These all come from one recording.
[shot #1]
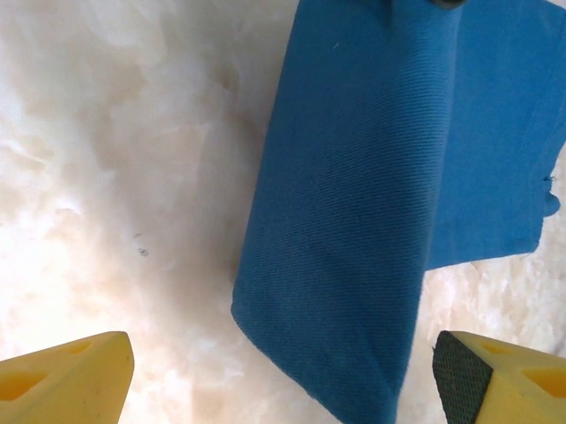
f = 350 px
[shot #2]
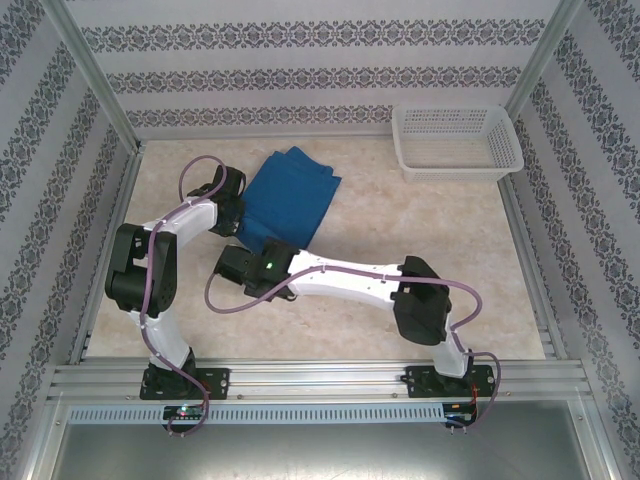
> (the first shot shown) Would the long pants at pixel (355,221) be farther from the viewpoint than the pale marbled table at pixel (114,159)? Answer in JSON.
{"estimate": false}
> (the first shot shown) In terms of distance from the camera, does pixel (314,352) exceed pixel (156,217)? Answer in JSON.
{"estimate": false}
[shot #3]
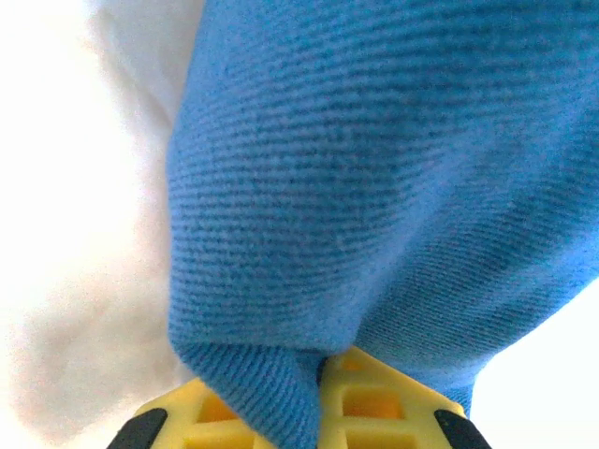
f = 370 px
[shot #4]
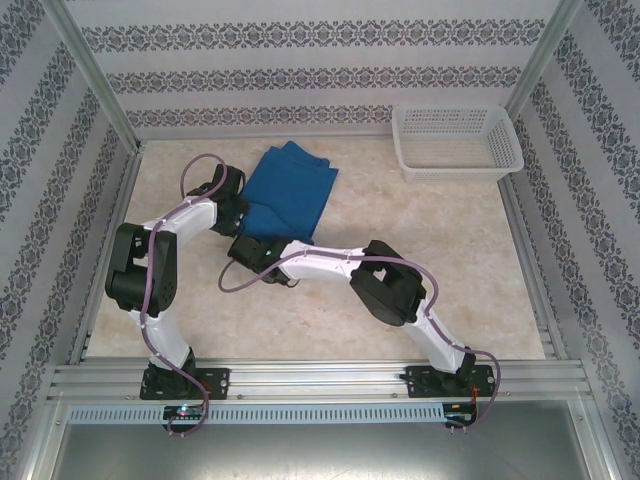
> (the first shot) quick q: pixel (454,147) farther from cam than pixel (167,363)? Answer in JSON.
{"estimate": true}
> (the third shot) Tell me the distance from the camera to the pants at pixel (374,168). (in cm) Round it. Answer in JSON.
{"estimate_cm": 5}
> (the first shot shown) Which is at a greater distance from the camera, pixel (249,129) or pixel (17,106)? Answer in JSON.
{"estimate": "pixel (249,129)"}
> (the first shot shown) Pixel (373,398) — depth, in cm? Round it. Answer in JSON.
{"estimate_cm": 12}
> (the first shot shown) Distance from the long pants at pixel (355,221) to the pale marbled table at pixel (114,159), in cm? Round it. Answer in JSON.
{"estimate_cm": 13}
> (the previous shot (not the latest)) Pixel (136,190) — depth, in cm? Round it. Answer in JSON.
{"estimate_cm": 9}
